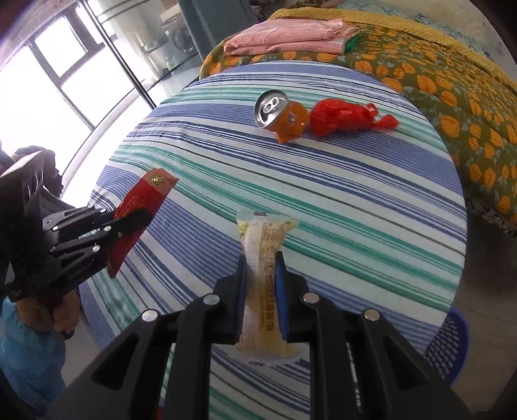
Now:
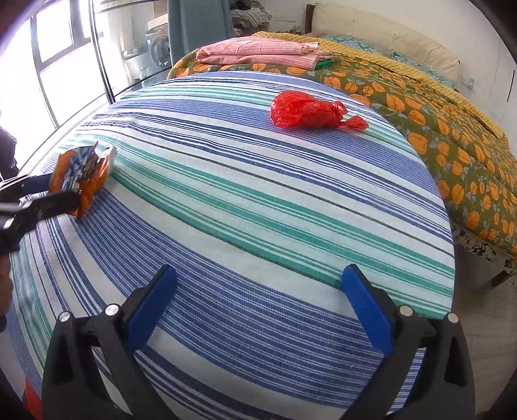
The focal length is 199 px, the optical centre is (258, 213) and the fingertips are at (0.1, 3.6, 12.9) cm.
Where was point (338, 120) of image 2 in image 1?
[370, 122]
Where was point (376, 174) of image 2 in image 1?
[404, 178]
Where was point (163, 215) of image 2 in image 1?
[235, 226]
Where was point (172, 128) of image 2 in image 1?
[223, 139]
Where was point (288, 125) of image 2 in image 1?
[326, 134]
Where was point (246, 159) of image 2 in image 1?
[295, 172]
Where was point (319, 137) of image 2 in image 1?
[354, 142]
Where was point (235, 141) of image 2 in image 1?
[283, 152]
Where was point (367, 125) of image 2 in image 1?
[398, 123]
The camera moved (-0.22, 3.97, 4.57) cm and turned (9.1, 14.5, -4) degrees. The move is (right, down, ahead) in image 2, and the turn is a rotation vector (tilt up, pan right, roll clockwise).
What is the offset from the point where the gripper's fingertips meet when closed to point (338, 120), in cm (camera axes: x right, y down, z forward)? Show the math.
Same point in image 1: (370, 122)
Lens distortion: significant, but it mostly cancels in the depth
With the camera's turn undone = (370, 122) rotated by (-9.1, -14.5, 4) degrees = (311, 170)
Parallax in y = 170 − 120 = 50 px
Pixels from centre = 170 − 213 = -43 px
Depth = (focal length × move down − pixels from centre × move ahead) / parallax = (199 × 3.97 − (-43) × 4.57) / 50 = (790.03 − (-196.51)) / 50 = 986.54 / 50 = 19.7 cm
Right of the camera ≈ 9.2 cm
Down from the camera ≈ -10.8 cm
Offset = (right, down, depth) − fingertips = (9.2, -10.8, 19.7) − (0.1, 3.6, 12.9) = (9.1, -14.4, 6.8) cm
Between the fingers? no
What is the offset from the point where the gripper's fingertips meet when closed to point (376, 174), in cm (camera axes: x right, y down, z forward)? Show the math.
Same point in image 1: (404, 178)
Lens distortion: significant, but it mostly cancels in the depth
With the camera's turn undone = (404, 178) rotated by (-9.1, -14.5, 4) degrees = (337, 220)
Parallax in y = 220 − 174 = 46 px
Pixels from centre = 220 − 213 = 7 px
Depth = (focal length × move down − pixels from centre × move ahead) / parallax = (199 × 3.97 − 7 × 4.57) / 46 = (790.03 − 31.99) / 46 = 758.04 / 46 = 16.5 cm
Right of the camera ≈ 11.5 cm
Down from the camera ≈ -3.8 cm
Offset = (right, down, depth) − fingertips = (11.5, -3.8, 16.5) − (0.1, 3.6, 12.9) = (11.4, -7.4, 3.6) cm
Between the fingers? no
